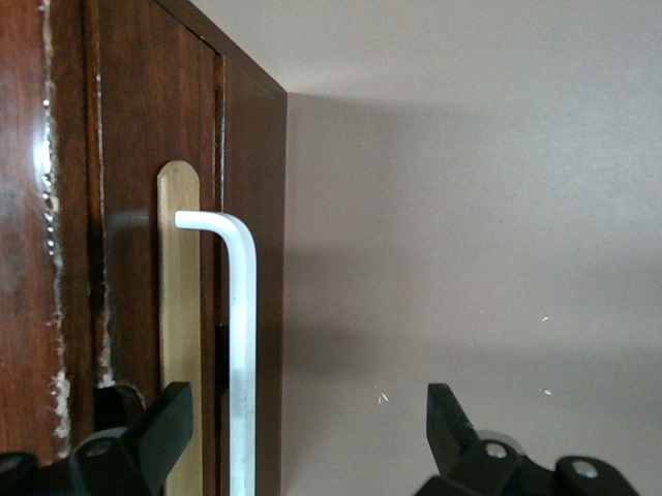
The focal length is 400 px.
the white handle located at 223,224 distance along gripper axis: 0.2 inches
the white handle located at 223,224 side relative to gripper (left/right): Left
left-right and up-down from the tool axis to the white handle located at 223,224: Left: 1.4 inches, then up: 2.9 inches
